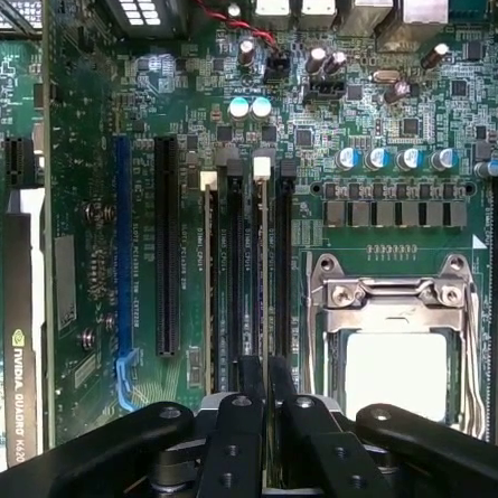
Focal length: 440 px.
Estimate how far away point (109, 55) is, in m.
0.169
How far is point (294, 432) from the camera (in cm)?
10.0
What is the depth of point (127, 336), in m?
0.186
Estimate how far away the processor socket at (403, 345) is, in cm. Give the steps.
Physical size ≈ 7.2 cm
Edge pixels: (308, 345), (477, 345)
Size in the image = 477 − 308 = 169 px
Depth = focal length × physical size ÷ size in the image = 440 × 7.2 ÷ 169 = 18.7 cm
